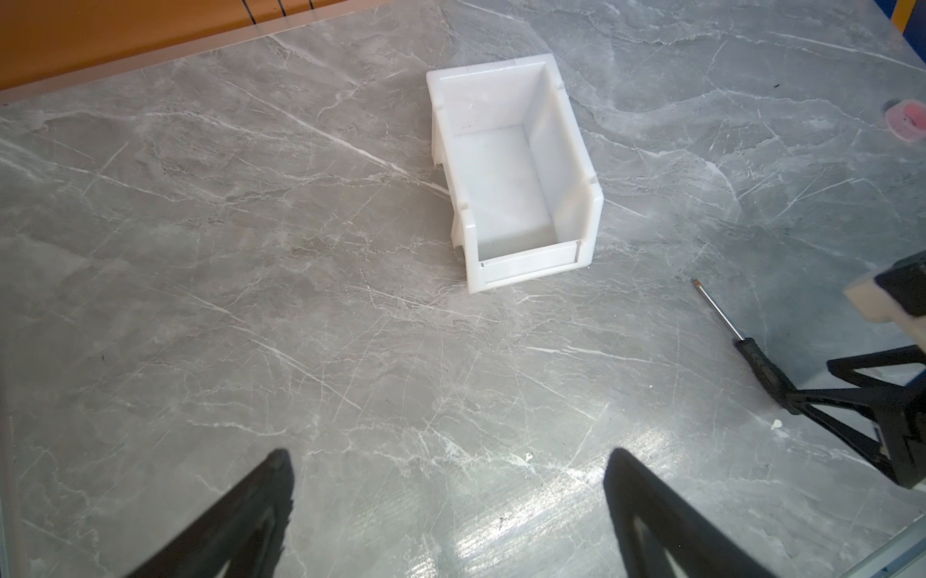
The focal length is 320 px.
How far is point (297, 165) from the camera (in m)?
0.34
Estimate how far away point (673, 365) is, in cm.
32.2
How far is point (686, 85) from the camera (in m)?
0.40
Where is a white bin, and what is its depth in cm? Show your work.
Location: (551, 125)
Opposite edges: (447, 183), (586, 150)
Apparent size = √((586 - 447)² + (183 - 150)²) = 143 px
True size ≈ 12.4 cm
Distance = focal length · true size / apparent size = 320 · 12.4 / 143 = 27.7 cm
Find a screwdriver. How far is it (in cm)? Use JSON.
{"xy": [761, 367], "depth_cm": 31.9}
